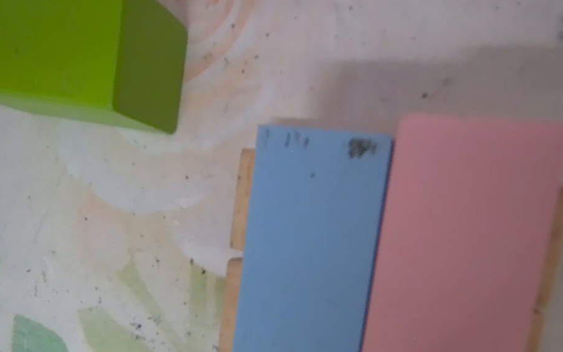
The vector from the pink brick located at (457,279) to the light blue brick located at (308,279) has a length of 29 millimetres.
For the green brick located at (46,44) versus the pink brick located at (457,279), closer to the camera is the pink brick.
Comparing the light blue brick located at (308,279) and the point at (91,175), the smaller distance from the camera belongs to the light blue brick located at (308,279).
